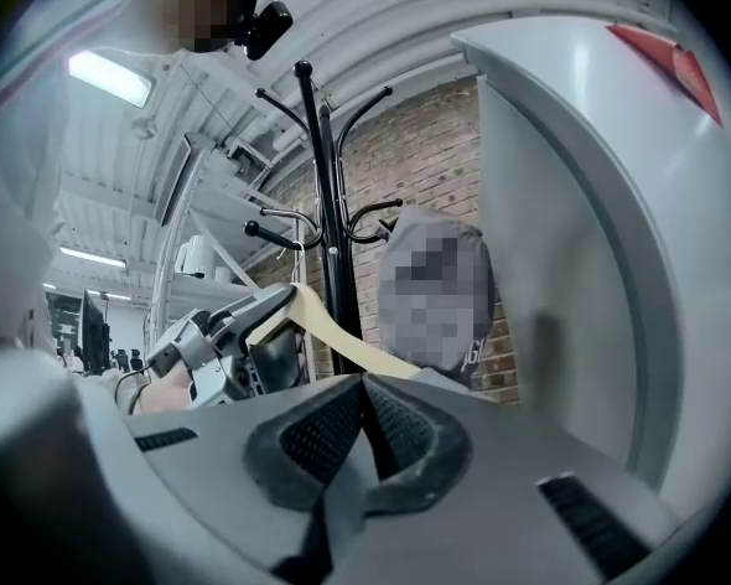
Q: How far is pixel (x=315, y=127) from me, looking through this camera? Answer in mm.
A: Approximately 188 millimetres.
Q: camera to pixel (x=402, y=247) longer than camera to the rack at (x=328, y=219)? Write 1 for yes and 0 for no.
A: 0
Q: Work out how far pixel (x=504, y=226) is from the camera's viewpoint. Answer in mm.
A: Its depth is about 315 millimetres.
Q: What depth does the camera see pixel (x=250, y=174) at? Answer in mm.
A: Estimated at 1381 millimetres.
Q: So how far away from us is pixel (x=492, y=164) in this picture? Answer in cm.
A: I'd estimate 25.8 centimetres.
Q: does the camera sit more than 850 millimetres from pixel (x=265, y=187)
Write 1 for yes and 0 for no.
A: 1
